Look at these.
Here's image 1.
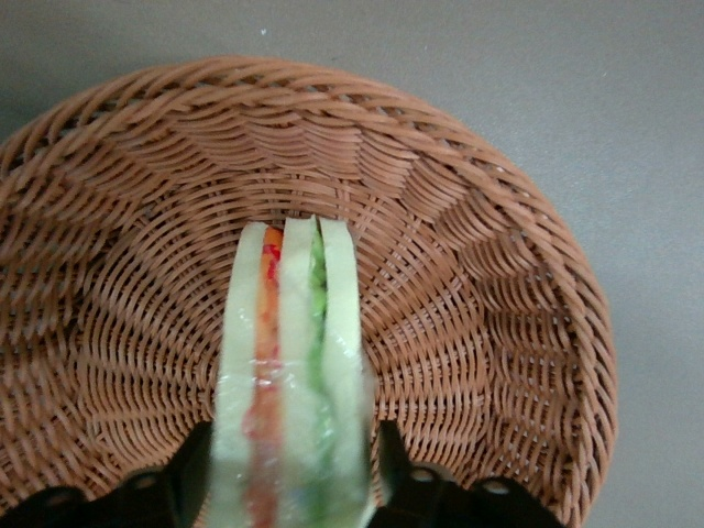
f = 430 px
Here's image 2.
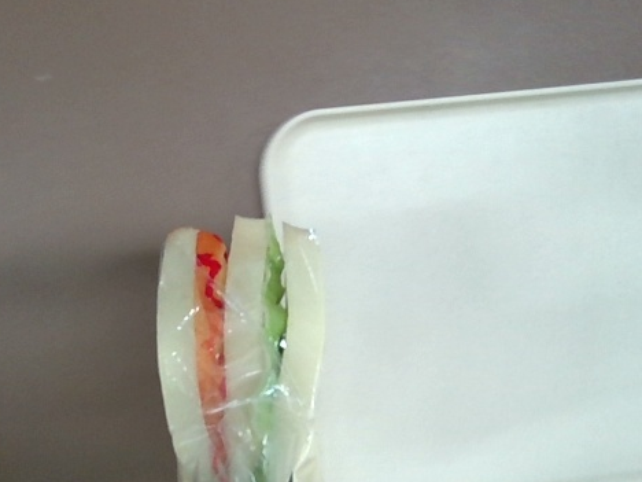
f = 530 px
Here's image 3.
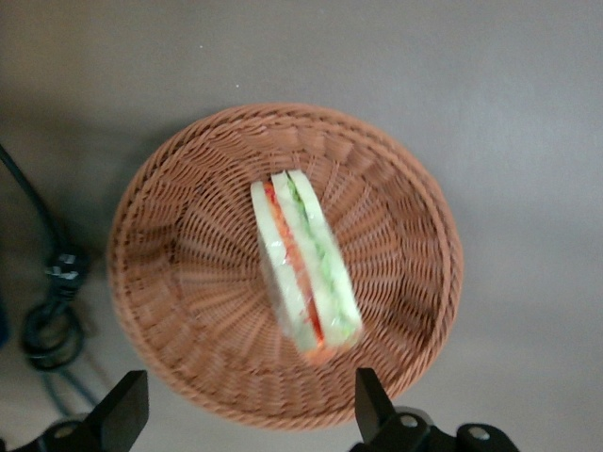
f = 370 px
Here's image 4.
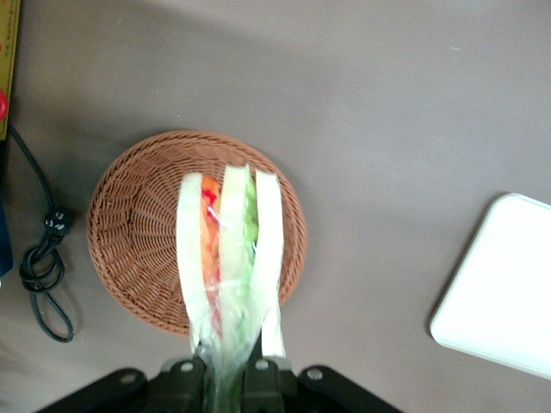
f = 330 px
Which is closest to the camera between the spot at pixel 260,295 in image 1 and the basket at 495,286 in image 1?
The spot at pixel 260,295 in image 1.
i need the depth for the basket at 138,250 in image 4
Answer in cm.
48.0 cm.
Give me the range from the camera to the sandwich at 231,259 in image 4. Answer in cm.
16.1 cm.
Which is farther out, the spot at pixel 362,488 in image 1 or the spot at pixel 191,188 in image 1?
The spot at pixel 191,188 in image 1.
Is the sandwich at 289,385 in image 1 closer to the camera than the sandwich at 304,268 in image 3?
Yes.
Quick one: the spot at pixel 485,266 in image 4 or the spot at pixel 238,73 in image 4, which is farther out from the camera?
The spot at pixel 485,266 in image 4.
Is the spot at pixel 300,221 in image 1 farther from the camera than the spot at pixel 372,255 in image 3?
No.
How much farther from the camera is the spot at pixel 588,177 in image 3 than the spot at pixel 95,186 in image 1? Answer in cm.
15.3 cm.
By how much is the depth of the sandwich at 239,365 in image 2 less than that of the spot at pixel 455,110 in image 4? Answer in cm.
31.1 cm.
